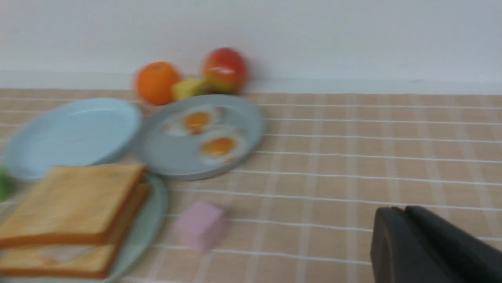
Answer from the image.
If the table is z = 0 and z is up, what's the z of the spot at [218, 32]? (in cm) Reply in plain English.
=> Measured up from the table, the spot at [218, 32] is at 8 centimetres.
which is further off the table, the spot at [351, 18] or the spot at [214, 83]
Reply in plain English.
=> Of the spot at [351, 18] and the spot at [214, 83], the spot at [351, 18] is higher.
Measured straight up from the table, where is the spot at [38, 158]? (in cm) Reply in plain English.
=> Relative to the table, the height of the spot at [38, 158] is 0 centimetres.
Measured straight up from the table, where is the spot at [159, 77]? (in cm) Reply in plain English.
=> Measured up from the table, the spot at [159, 77] is at 5 centimetres.
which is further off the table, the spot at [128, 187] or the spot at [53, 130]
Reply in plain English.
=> The one that's higher is the spot at [128, 187].
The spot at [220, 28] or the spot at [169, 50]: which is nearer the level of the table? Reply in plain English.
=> Of the spot at [220, 28] and the spot at [169, 50], the spot at [169, 50] is lower.
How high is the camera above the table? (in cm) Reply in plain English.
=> The camera is 32 centimetres above the table.
